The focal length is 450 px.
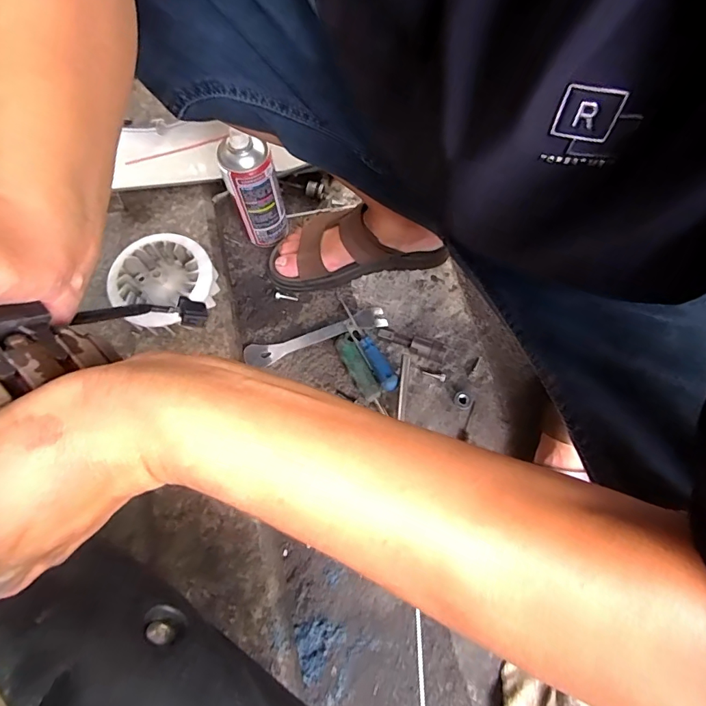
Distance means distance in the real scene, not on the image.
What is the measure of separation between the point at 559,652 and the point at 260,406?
0.422 ft

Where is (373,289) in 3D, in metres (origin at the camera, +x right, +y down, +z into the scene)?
(0.030, -0.091, 0.637)

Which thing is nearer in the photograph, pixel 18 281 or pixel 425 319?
pixel 18 281

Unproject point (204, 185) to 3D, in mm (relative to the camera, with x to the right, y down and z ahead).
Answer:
(-213, -242, 651)

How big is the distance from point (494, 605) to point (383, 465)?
0.057 m

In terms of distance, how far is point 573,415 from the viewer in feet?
0.939

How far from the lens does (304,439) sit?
0.156 m

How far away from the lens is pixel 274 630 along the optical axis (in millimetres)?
456

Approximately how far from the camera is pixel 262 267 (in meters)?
0.655

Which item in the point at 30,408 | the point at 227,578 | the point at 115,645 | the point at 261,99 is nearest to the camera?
the point at 30,408

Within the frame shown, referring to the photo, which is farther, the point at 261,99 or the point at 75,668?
the point at 261,99

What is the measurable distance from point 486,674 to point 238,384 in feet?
1.605

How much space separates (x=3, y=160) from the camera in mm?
170

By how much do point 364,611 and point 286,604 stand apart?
8.7 centimetres

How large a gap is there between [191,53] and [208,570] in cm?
47.0

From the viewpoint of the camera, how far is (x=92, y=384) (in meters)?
0.153

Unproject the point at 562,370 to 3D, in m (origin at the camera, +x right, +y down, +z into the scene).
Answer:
(0.142, 0.012, 0.299)

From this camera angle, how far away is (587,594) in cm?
13.8

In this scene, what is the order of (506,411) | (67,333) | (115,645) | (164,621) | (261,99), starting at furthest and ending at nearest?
(506,411), (261,99), (164,621), (115,645), (67,333)

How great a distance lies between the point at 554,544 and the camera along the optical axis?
0.476 feet

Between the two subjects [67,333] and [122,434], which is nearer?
[122,434]

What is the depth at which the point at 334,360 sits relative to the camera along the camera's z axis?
0.605 metres

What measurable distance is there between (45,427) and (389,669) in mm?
483
